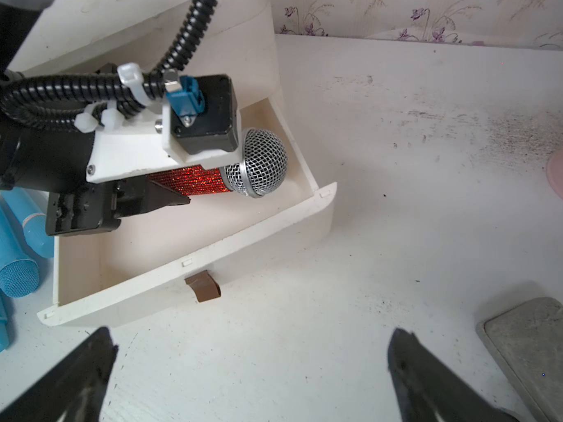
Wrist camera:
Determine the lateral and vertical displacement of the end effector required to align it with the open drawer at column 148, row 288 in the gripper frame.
8.3 centimeters left, then 8.5 centimeters down
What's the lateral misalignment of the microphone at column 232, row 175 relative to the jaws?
1.4 centimeters left
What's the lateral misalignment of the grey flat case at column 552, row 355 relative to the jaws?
26.1 centimeters right
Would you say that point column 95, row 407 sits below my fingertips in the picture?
yes
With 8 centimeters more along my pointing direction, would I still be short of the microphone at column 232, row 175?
yes
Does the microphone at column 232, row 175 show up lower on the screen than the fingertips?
no
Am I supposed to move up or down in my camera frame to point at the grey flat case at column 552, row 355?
down
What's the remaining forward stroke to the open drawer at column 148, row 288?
10.7 centimeters
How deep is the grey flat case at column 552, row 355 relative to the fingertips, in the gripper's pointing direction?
9.0 centimeters
